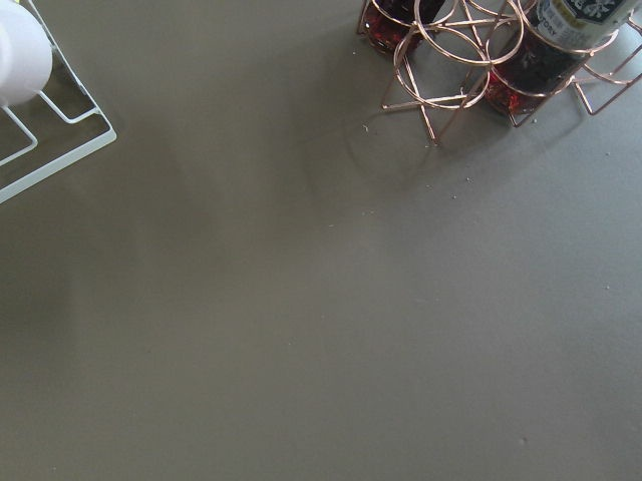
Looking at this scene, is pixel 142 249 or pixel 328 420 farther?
pixel 142 249

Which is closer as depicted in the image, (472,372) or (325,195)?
(472,372)

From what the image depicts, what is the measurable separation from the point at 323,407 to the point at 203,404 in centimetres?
9.2

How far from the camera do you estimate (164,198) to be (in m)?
0.40

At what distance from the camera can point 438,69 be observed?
47.6cm

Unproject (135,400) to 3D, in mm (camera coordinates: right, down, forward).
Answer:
(-139, 119, 351)

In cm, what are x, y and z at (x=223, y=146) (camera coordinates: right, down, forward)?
(-8.9, -8.7, 42.1)

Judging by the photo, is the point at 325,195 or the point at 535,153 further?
the point at 535,153

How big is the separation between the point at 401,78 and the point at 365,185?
12.6 centimetres

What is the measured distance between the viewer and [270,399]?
0.36 m

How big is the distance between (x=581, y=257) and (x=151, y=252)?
0.38m

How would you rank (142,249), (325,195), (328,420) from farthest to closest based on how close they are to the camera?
(325,195) > (142,249) > (328,420)

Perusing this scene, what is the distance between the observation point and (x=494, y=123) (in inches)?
18.30

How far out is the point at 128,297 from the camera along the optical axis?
37.2 centimetres

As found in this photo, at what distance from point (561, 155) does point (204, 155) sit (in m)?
0.35

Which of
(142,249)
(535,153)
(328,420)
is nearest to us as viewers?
(328,420)

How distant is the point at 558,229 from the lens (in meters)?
0.44

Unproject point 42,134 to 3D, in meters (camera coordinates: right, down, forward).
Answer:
(-0.241, -0.093, 0.402)

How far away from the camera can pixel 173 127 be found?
421 millimetres

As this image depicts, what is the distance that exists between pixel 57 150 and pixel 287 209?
0.20 m

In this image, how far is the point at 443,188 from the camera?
17.15 inches

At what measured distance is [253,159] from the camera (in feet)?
1.38

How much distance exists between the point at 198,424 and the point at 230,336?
0.226 ft
